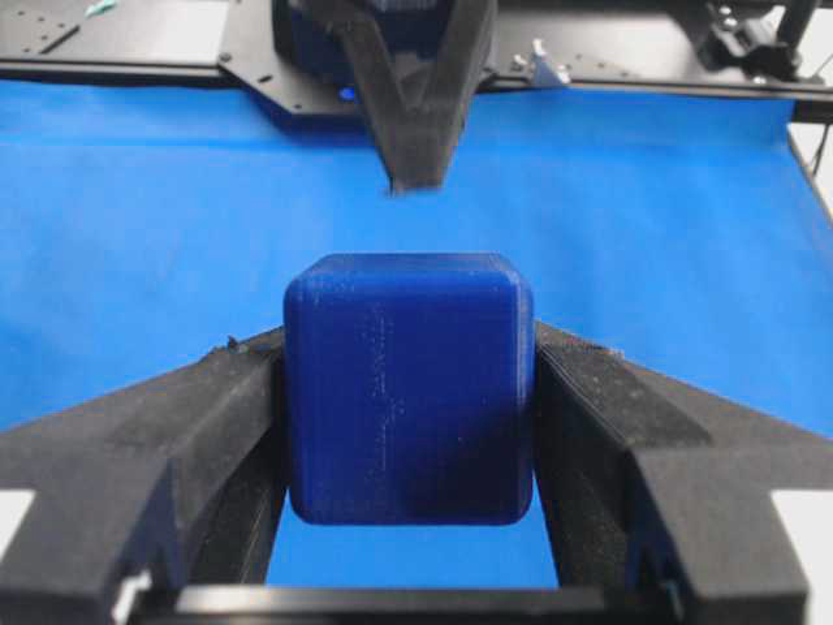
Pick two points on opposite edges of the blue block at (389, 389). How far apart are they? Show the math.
True span ≈ 3.7 cm
Endpoints: (288, 389), (531, 389)
Apparent span = 531 - 288 = 243 px
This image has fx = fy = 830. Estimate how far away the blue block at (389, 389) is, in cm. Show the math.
Distance = focal length * true span / apparent span = 830 * 3.7 / 243 = 12.6 cm
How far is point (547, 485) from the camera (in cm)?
13.9
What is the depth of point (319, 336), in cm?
12.3
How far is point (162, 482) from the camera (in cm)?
8.8
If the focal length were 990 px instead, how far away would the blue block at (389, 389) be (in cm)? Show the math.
Distance = focal length * true span / apparent span = 990 * 3.7 / 243 = 15.1 cm
